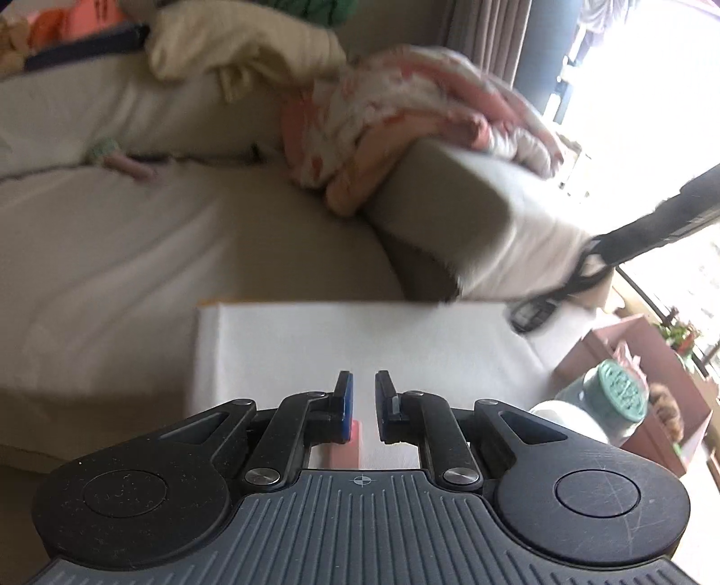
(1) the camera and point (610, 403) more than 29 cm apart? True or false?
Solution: False
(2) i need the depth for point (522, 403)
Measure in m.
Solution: 0.280 m
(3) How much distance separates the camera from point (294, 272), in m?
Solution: 0.445 m
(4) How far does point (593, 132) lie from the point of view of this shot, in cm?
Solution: 185.4 cm
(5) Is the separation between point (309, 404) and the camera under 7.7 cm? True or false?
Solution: False
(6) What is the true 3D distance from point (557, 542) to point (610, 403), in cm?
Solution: 22.7 cm
